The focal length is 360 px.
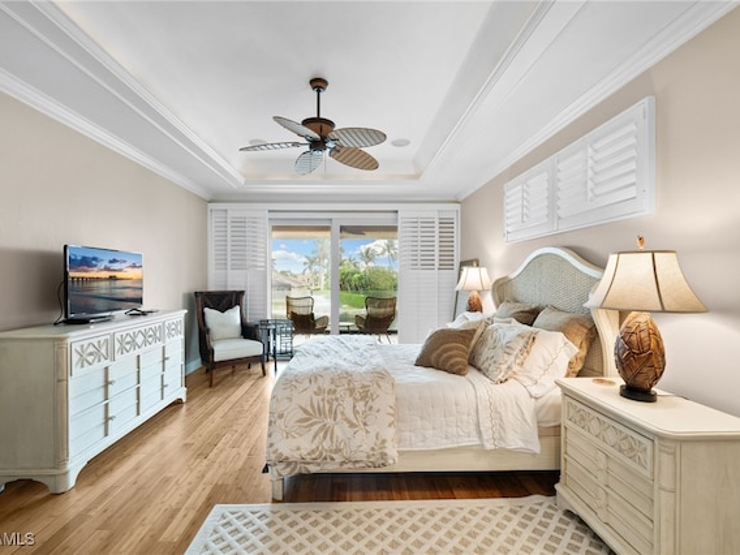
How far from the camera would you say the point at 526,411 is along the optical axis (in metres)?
2.20

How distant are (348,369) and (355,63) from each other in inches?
86.0

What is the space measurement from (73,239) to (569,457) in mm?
3791

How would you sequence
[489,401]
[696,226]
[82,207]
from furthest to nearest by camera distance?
[82,207]
[489,401]
[696,226]

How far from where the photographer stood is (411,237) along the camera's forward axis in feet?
18.1

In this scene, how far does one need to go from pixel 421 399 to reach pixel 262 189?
391 centimetres

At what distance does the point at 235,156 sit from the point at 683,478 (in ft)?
16.1

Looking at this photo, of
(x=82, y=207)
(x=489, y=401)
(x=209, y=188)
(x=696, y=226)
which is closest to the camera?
(x=696, y=226)

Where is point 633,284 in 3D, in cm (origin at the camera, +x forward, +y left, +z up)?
(170, -123, -3)

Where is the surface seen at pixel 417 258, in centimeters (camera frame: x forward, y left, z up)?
(551, -73, 29)

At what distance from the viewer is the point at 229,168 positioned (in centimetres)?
431

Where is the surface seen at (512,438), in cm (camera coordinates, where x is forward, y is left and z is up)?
(216, -86, -97)

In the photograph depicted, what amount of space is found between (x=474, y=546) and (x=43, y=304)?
3.19 metres

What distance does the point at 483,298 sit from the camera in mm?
4506

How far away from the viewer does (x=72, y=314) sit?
248 cm

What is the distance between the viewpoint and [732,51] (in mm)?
1612

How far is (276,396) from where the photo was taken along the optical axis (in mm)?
2136

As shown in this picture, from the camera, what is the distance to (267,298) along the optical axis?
17.8 feet

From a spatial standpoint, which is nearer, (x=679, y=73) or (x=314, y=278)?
(x=679, y=73)

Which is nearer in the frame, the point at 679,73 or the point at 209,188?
the point at 679,73

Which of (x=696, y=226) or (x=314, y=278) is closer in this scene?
(x=696, y=226)

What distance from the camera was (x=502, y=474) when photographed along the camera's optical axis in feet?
7.86

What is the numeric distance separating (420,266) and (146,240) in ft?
11.9
